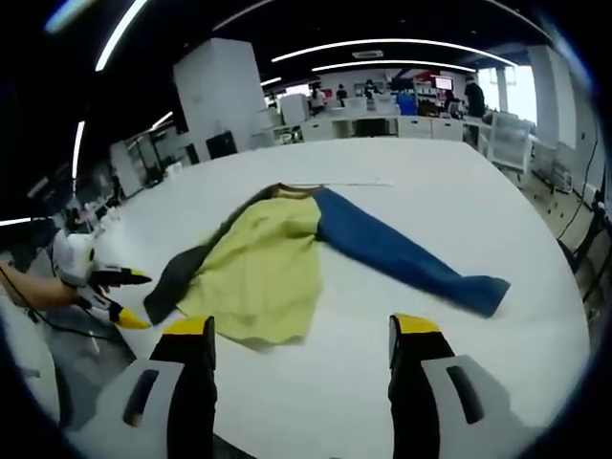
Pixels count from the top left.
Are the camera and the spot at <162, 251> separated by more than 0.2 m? Yes
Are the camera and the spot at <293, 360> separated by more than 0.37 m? No
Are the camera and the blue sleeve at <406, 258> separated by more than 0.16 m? Yes
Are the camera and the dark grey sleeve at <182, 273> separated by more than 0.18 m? Yes
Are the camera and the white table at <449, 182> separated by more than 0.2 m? Yes
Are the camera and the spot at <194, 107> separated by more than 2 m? Yes
